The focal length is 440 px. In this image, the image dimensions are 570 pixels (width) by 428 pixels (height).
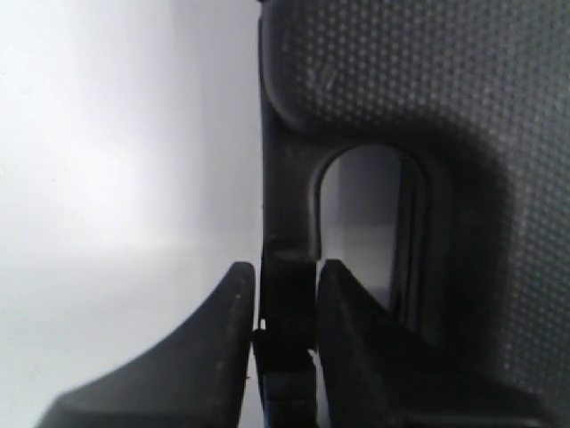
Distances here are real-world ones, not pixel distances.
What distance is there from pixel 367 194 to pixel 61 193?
0.10 metres

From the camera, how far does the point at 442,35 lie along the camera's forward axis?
79 millimetres

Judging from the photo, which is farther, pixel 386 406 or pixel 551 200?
pixel 551 200

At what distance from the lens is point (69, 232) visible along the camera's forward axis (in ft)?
0.50

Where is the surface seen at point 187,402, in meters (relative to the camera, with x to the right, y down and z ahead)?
(-0.012, 0.025, 0.054)

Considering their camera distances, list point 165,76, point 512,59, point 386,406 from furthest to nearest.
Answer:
1. point 165,76
2. point 512,59
3. point 386,406

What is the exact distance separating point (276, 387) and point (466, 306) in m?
0.05

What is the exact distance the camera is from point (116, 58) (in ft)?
0.46

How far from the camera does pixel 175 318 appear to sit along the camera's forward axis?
159 mm

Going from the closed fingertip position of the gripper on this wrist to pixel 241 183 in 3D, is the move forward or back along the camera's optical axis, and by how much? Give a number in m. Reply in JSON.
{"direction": "forward", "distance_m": 0.027}

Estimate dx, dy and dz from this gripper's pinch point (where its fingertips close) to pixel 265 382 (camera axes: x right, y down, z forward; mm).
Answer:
(-6, 17, -6)

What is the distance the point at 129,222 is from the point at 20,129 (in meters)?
0.05

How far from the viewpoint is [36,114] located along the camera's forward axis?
0.472 feet

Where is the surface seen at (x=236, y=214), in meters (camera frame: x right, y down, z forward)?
(-0.016, 0.007, 0.149)

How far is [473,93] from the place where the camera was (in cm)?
8.1

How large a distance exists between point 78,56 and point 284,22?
8.8cm

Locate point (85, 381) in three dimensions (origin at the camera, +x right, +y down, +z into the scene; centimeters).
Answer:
(-7.4, 7.0, 16.6)

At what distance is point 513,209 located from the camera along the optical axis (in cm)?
8.6

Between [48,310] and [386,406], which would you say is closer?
[386,406]

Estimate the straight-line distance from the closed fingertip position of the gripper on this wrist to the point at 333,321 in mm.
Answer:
25

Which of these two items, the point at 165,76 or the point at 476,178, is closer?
the point at 476,178

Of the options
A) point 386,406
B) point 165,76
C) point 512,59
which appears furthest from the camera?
point 165,76

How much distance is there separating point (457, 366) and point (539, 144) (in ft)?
0.14

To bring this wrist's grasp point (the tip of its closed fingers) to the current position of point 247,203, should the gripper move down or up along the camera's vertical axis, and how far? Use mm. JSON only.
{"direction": "up", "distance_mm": 29}

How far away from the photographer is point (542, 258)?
88 mm

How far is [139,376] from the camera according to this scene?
0.205 feet

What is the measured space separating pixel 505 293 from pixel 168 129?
0.11 metres
